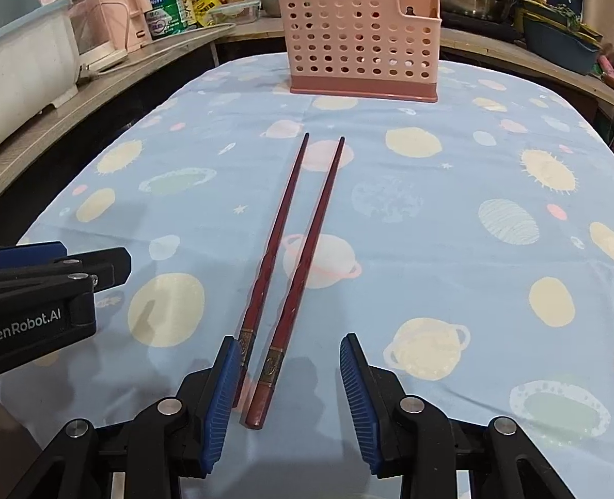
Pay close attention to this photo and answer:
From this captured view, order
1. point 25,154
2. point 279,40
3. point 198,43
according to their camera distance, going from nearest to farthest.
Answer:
point 25,154
point 198,43
point 279,40

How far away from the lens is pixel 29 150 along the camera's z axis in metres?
0.26

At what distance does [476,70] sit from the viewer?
1.476 feet

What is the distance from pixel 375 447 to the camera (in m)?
0.07

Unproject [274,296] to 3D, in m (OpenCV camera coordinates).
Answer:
(-0.017, 0.026, 0.174)

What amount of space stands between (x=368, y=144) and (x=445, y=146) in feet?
0.24

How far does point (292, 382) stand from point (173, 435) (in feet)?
0.26

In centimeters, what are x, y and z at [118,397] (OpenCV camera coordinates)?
(-10.0, 7.8, 13.6)

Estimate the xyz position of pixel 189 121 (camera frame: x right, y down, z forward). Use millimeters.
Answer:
(-143, -160, 354)

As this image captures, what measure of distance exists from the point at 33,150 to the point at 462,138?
0.48m

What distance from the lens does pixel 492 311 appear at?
0.501ft

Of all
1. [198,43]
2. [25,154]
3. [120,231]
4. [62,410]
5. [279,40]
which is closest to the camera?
[62,410]

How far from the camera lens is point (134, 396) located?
136 millimetres

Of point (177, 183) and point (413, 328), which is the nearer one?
point (413, 328)

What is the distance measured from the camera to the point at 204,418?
0.07m

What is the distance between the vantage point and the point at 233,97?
0.39m

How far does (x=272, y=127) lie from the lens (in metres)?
0.31

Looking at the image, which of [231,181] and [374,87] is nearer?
[231,181]

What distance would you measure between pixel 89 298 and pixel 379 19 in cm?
36.3

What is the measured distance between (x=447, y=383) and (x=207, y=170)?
0.24 m

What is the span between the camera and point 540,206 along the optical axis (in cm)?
20.4

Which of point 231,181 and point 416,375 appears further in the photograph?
point 231,181

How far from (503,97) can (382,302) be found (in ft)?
1.30
